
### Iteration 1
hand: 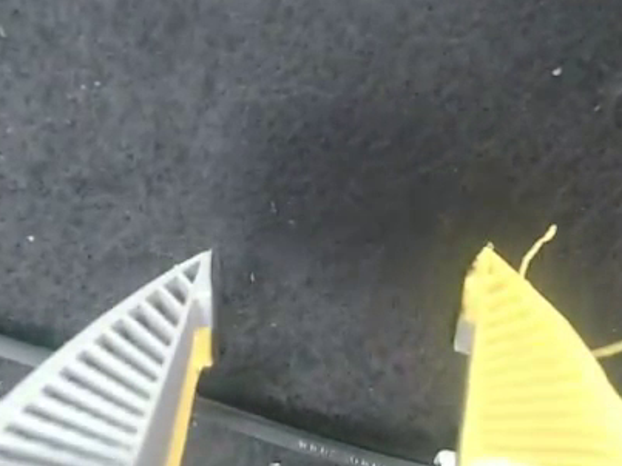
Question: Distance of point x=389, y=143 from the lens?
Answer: ~130mm

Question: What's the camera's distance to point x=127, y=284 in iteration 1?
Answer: ~138mm


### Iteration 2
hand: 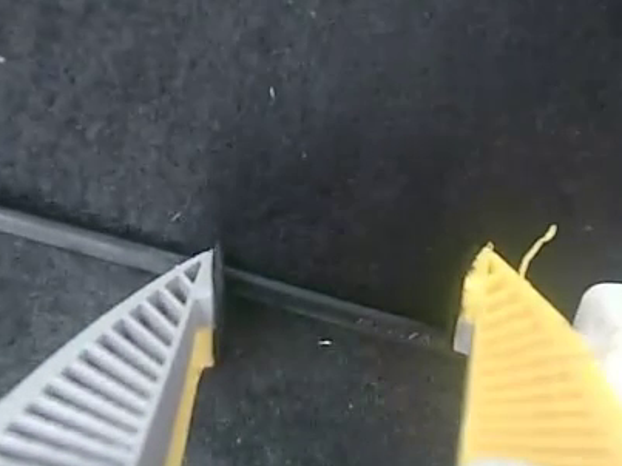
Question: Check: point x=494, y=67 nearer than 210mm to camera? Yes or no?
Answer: yes

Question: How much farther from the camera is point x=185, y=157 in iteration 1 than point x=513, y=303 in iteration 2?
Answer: 22mm

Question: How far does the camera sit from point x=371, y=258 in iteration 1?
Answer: ~140mm

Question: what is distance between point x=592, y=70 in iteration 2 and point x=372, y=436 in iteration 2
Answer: ~78mm

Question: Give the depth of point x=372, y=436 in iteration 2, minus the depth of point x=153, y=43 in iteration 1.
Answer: 20mm

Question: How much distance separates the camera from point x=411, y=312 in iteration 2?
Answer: ~130mm

